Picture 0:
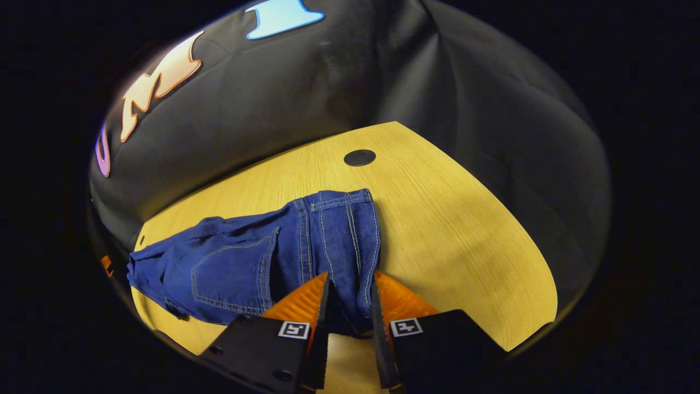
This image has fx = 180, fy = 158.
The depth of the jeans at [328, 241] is 15.3cm.
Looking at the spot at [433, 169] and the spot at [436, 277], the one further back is the spot at [433, 169].
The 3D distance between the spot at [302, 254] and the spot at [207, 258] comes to 14.5cm.
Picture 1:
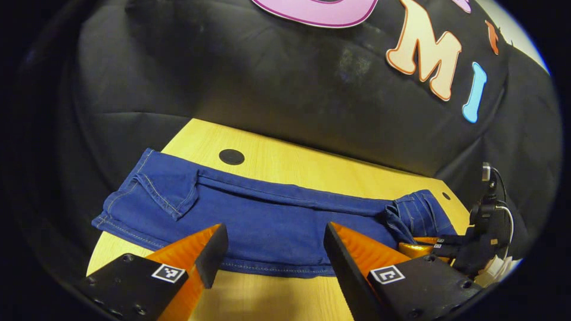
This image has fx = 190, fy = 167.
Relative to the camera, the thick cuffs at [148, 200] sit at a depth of 22.6cm.
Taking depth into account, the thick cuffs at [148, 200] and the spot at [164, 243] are 8.4cm apart.
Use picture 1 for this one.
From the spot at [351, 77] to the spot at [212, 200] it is 40.0cm.
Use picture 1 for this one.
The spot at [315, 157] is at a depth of 50.1cm.
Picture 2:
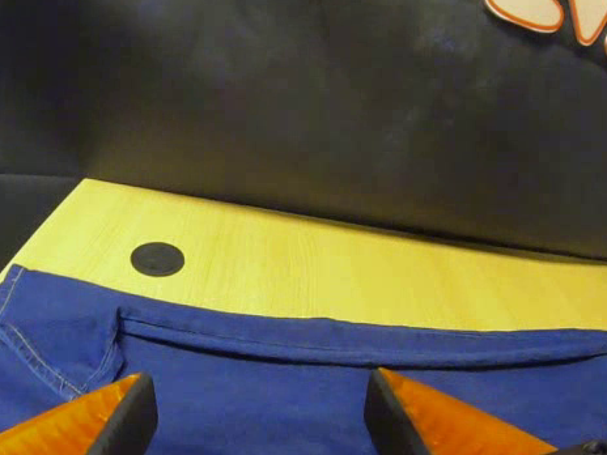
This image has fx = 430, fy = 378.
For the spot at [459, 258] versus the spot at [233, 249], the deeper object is the spot at [459, 258].
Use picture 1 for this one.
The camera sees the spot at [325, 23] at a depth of 28.7cm.
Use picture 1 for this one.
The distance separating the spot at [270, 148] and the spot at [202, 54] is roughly 31.1cm.
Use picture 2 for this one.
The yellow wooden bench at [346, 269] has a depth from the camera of 45.3cm.
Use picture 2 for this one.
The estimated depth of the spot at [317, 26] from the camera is 34.9cm.
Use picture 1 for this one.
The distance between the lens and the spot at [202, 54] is 33.9cm.
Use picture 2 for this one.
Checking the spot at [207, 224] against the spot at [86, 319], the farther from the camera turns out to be the spot at [207, 224].
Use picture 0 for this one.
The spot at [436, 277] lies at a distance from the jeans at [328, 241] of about 10.6cm.
